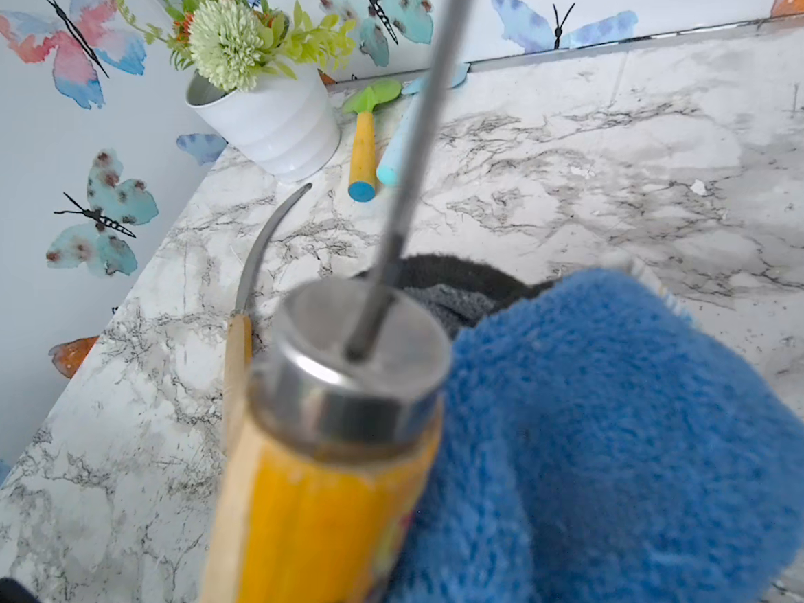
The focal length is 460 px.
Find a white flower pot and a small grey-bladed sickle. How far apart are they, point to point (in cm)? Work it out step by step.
White flower pot: at (281, 125), depth ≈ 45.0 cm
Small grey-bladed sickle: at (281, 211), depth ≈ 50.1 cm
Difference in the image plane ≈ 6.9 cm
Depth difference = 50.1 - 45.0 = 5.1 cm
Total distance = sqrt(difference in the image plane^2 + depth difference^2) = sqrt(6.9^2 + 5.1^2) = 8.6 cm
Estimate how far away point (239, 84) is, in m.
0.394
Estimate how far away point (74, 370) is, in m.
0.576
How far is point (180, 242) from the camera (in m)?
0.562
